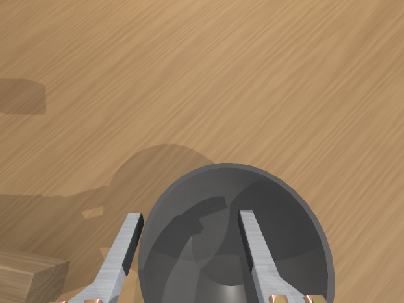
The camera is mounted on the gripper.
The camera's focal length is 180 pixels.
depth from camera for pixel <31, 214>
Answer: around 15.7 cm
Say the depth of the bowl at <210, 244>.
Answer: around 12.9 cm
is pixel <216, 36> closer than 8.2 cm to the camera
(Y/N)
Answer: N
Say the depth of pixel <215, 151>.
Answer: around 15.3 cm
